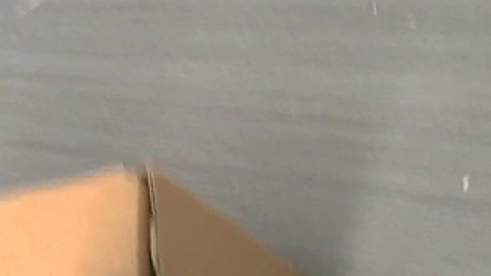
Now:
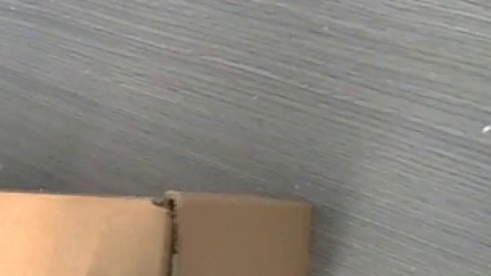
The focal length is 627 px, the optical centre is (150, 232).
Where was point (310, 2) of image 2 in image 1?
[279, 98]
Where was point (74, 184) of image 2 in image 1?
out of view
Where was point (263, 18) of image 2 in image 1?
[237, 117]
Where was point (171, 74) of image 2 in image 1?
hidden
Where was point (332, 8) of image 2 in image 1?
[300, 101]
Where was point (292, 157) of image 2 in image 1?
[282, 239]
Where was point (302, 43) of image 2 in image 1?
[276, 134]
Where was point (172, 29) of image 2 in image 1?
[153, 138]
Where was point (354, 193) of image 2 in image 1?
[349, 266]
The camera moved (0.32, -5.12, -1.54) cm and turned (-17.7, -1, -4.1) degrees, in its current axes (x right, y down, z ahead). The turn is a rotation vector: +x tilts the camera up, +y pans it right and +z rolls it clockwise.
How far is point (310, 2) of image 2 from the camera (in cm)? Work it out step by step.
Same point in image 1: (279, 98)
Lens distortion: small
With the camera's turn undone = (279, 98) rotated by (17.7, 1, 4.1) degrees = (325, -116)
Parallax in y = -116 - 2 = -118 px
Pixels from centre = -116 - 232 = -348 px
Depth = (focal length * move down - pixels from centre * move ahead) / parallax = (627 * (-5.12) - (-348) * (-1.54)) / (-118) = (-3210.24 - 535.92) / (-118) = -3746.16 / (-118) = 31.7 cm
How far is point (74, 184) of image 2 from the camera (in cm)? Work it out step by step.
Same point in image 1: out of view, so can't triangulate
Depth: about 38.2 cm
